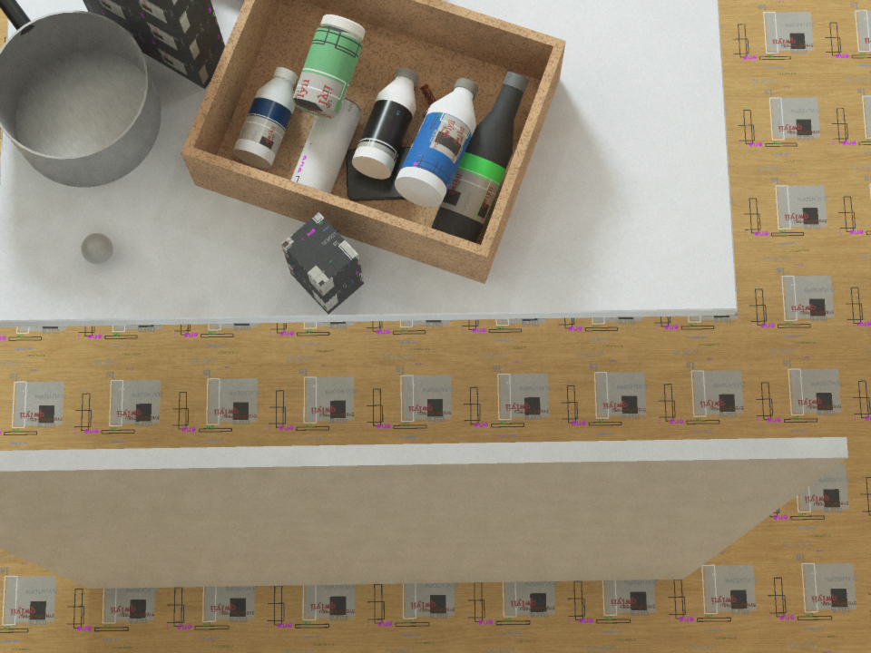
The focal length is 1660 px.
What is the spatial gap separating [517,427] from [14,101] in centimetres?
102.8

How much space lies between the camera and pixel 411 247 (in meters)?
2.09

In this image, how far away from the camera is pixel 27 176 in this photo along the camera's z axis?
217.2 centimetres

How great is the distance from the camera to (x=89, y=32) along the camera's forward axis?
215.7cm

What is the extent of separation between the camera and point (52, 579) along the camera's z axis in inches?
107.29

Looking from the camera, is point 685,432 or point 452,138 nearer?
point 452,138

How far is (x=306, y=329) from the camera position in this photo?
2.83 meters

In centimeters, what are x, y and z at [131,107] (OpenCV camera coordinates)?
(-40.1, -28.8, 219.0)

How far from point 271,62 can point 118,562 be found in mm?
742

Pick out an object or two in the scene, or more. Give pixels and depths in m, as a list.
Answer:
- bottle [267, 121]: 2.129 m

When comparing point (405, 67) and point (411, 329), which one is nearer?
point (405, 67)

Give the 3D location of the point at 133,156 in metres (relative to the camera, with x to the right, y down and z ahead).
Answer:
(-0.388, -0.219, 2.138)

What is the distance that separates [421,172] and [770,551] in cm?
106.5

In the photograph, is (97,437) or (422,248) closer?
(422,248)

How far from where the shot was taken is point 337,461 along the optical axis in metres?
1.60

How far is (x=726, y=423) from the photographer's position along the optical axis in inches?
109.47

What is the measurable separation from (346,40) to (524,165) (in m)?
0.27

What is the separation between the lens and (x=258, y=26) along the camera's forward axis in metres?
2.16
